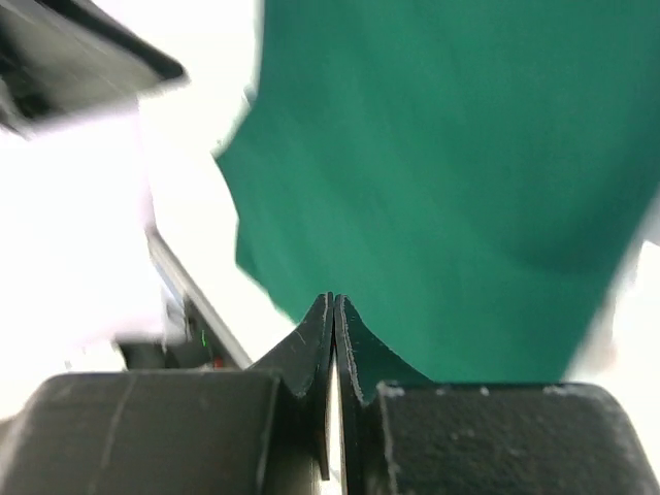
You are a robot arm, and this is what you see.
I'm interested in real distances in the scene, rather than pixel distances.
How far off is pixel (x=616, y=310) from pixel (x=390, y=231)? Roughly 12.8 cm
How far off is pixel (x=450, y=171) from pixel (x=62, y=174)? Roughly 65.7 cm
How far off is pixel (x=629, y=15) from pixel (x=555, y=25)? Roughly 2.5 cm
Please tell me the depth of pixel (x=62, y=174) as seen from the camera. Roughly 63.6 cm
